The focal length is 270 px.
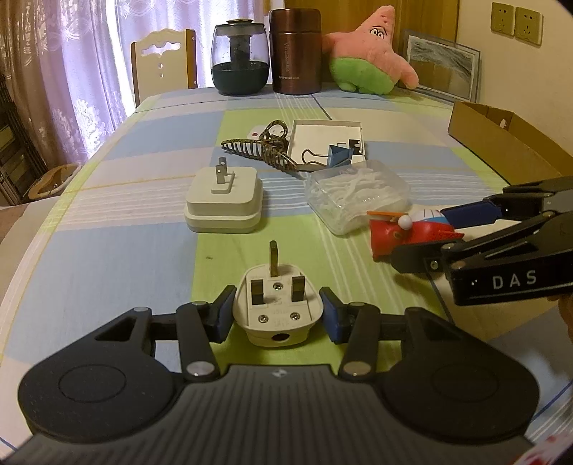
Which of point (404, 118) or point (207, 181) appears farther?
point (404, 118)

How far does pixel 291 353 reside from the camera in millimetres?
140

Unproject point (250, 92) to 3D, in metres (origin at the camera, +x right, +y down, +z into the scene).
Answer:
(-0.060, -0.281, 0.509)

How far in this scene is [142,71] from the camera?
3.311 ft

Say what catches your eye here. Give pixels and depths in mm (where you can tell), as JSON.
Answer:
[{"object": "blue binder clip", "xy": [337, 156], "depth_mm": 243}, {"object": "white tray", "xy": [326, 140]}, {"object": "white two-pin adapter", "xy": [224, 200], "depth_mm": 202}, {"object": "white three-pin plug", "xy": [278, 308], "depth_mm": 135}, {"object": "braided cord", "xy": [265, 147]}, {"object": "cardboard box", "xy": [501, 143], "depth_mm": 264}]

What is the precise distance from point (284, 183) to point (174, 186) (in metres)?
0.115

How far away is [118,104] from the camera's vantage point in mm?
1231

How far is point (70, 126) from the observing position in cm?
123.6

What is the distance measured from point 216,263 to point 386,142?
285mm

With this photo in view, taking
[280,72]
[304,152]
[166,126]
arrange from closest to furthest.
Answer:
[304,152]
[166,126]
[280,72]

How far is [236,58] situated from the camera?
0.468m

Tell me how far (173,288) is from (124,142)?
308mm

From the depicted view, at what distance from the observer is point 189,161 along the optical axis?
30.4 cm

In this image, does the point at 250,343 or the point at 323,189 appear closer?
the point at 250,343

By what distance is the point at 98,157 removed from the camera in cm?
33.0

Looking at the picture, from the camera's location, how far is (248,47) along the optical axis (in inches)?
18.12

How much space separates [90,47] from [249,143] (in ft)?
4.965

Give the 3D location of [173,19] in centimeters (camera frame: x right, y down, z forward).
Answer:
(-53.9, -106.8, 98.7)
